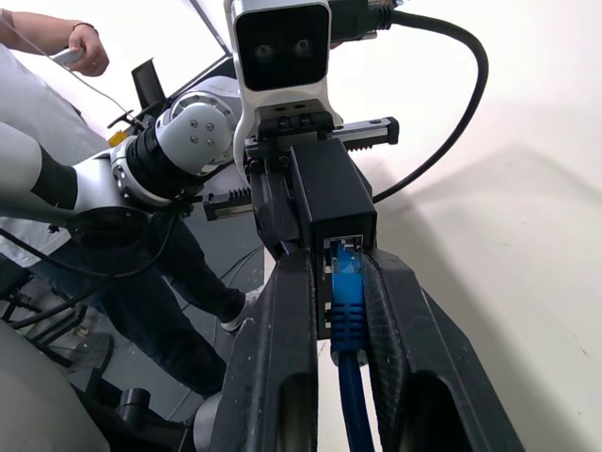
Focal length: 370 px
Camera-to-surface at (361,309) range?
82 mm
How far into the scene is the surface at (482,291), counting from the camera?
203 mm
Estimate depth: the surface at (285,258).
83 mm
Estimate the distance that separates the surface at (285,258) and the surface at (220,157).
221 mm
